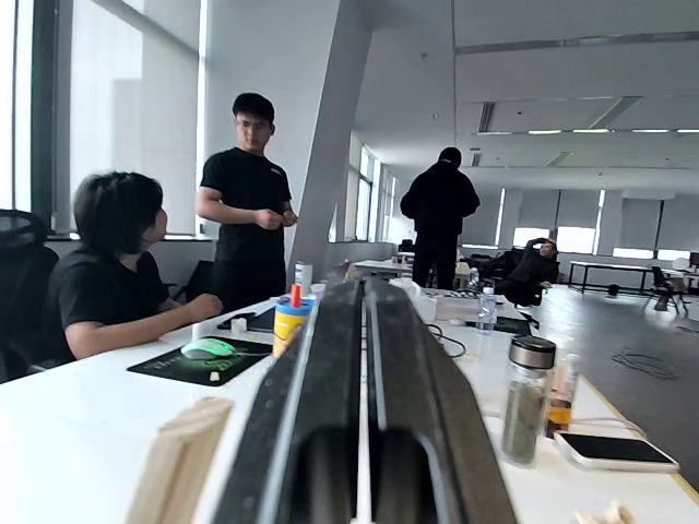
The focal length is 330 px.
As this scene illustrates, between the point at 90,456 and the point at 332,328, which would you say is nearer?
the point at 332,328

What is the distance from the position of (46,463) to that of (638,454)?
85.9cm

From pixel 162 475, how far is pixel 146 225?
3.620 ft

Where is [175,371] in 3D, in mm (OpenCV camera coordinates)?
(-407, 212, 757)

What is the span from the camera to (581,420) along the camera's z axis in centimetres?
61.2

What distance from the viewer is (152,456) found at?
0.477 ft

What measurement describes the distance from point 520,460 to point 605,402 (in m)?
0.35

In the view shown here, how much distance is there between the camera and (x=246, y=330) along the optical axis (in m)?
1.10

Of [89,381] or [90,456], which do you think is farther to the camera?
[89,381]

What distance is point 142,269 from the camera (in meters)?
1.10

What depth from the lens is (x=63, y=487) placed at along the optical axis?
400 millimetres

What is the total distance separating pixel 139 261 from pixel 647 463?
1339mm

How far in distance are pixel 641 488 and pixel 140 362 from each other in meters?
0.97

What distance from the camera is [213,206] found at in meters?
1.50

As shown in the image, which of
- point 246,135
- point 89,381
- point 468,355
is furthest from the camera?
point 246,135

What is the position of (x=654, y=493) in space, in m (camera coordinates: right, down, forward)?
(0.406, 0.290, 0.436)

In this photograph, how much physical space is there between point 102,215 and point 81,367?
46.5cm

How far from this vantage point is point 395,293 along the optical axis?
7.6cm

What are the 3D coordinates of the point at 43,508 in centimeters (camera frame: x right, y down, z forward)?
(-35.2, 26.0, 36.5)

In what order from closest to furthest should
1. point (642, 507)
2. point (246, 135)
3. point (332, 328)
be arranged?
point (332, 328) → point (642, 507) → point (246, 135)

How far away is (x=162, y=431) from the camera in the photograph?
146 millimetres

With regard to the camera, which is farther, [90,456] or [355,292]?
[90,456]

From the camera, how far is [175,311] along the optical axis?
3.255ft
